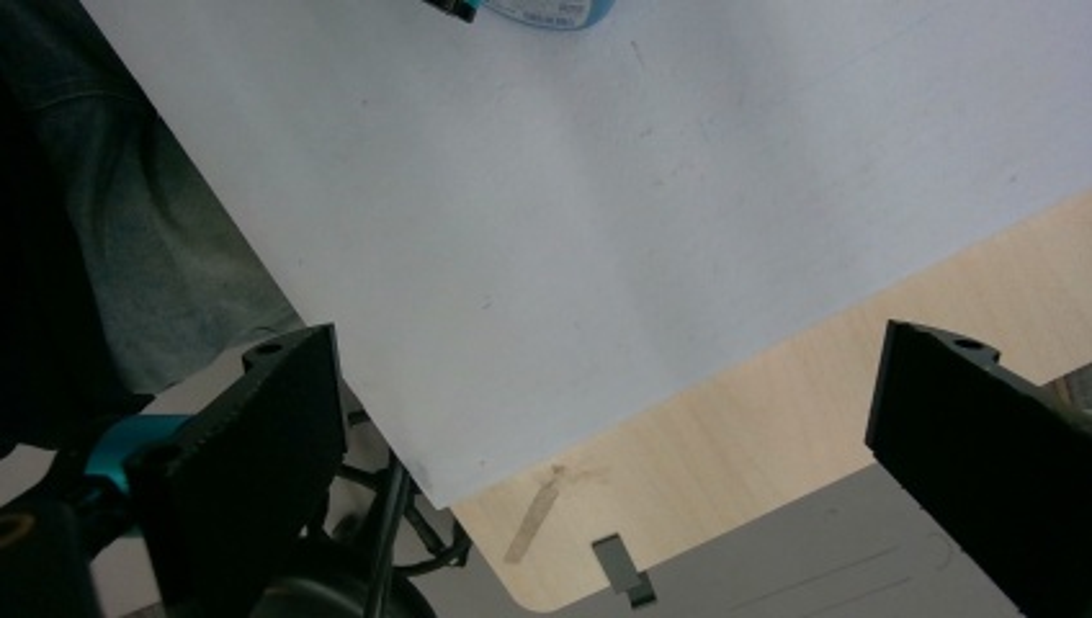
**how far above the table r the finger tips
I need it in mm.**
222 mm

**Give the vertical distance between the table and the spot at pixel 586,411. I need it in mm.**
16 mm

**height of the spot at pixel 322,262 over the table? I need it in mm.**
16 mm

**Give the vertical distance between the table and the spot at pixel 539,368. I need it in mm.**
16 mm

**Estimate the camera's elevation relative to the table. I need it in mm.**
328 mm

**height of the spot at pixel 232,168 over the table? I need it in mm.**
15 mm

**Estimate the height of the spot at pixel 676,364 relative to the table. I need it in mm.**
15 mm

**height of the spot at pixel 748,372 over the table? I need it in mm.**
0 mm

